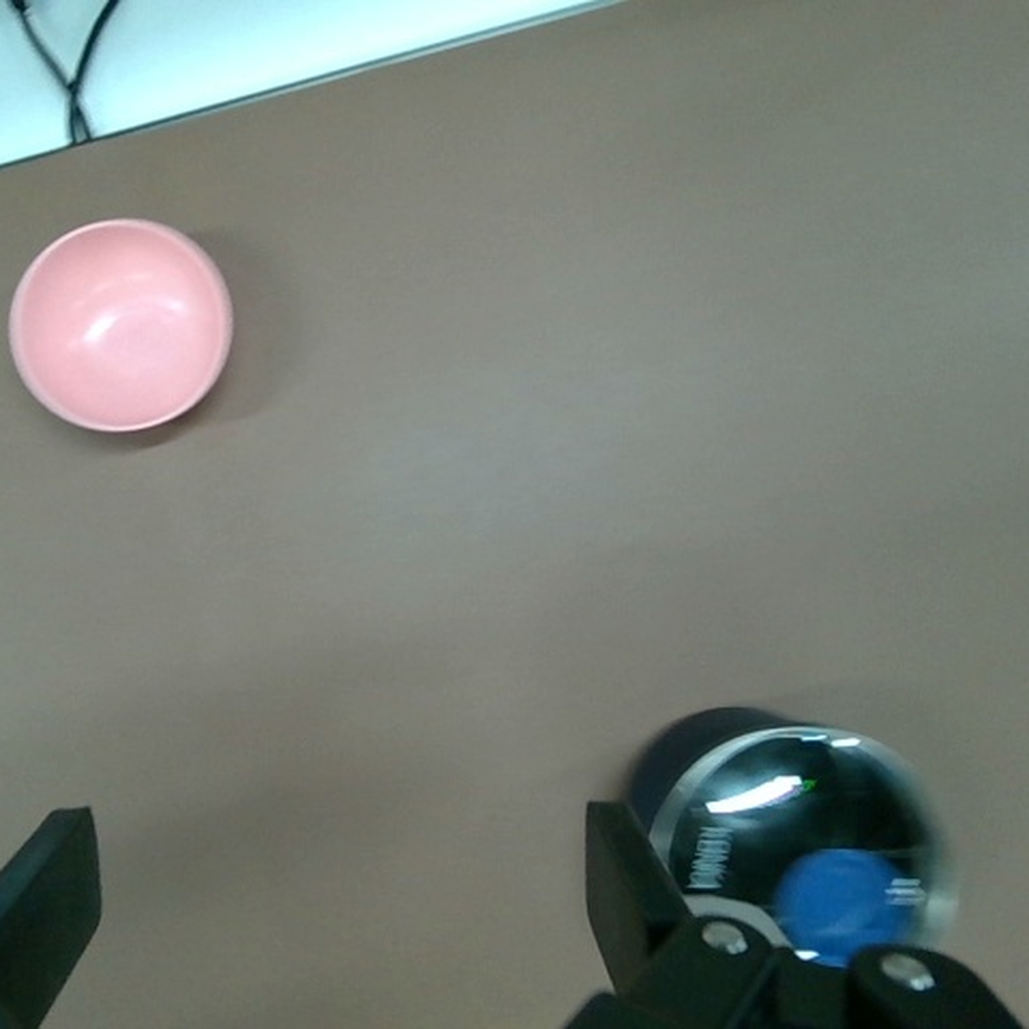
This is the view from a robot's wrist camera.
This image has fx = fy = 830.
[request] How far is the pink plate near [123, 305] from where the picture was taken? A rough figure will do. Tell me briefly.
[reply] In this image, the depth of the pink plate near [123, 305] is roughly 56 cm.
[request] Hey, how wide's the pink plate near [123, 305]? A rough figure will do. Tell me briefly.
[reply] The physical width of the pink plate near [123, 305] comes out to 14 cm.
